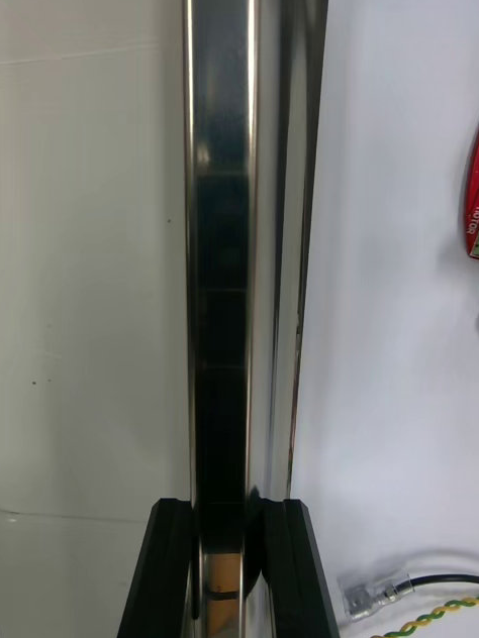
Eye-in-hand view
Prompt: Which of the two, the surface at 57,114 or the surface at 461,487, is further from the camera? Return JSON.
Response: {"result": "surface at 461,487"}

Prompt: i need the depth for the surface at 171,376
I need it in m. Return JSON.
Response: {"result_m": 0.107}

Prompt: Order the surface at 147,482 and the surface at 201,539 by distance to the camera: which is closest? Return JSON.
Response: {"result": "surface at 201,539"}

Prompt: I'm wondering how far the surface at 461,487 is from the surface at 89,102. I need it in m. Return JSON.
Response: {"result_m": 0.138}

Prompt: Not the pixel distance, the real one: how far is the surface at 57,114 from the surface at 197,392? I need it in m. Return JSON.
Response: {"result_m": 0.071}

